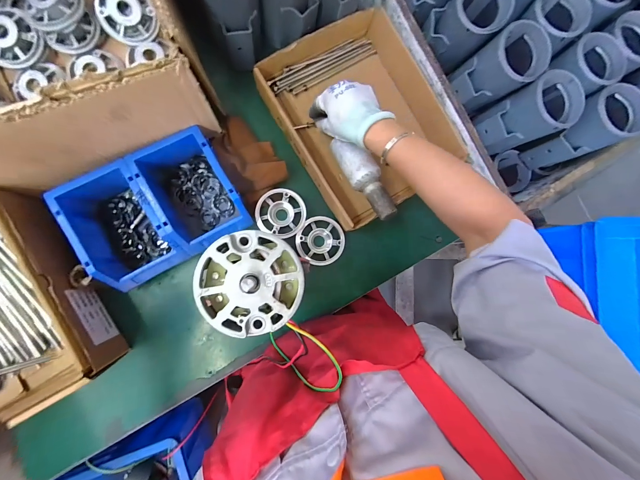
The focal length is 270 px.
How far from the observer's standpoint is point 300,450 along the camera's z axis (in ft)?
0.764

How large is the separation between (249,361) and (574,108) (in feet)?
2.033

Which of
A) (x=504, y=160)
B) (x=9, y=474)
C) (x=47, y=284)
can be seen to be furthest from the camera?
(x=504, y=160)

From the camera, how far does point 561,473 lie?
0.494ft

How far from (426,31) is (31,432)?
835mm

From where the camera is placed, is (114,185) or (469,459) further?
(114,185)

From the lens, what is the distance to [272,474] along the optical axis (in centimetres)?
22.4

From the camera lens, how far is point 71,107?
26.6 cm

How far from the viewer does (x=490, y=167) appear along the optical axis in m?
0.442

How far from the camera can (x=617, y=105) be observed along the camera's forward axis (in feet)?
1.354

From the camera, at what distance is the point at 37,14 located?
0.371 meters

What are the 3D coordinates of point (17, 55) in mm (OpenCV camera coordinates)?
(-432, -263, 385)

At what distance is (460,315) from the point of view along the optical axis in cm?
28.2

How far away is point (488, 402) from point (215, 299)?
0.701 feet

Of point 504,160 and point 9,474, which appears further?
point 504,160

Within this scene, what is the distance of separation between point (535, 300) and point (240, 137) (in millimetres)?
435

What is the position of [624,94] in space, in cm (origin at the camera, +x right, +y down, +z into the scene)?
(46.4, -22.2, 41.0)

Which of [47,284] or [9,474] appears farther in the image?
[47,284]

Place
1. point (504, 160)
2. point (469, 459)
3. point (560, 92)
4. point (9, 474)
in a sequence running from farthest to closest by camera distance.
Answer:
1. point (504, 160)
2. point (560, 92)
3. point (9, 474)
4. point (469, 459)

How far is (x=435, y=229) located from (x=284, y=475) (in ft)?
1.382

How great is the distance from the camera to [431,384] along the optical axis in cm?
22.0

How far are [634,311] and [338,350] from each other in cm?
76.2

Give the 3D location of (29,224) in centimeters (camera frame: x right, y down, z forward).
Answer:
(-36.8, -1.9, 34.2)
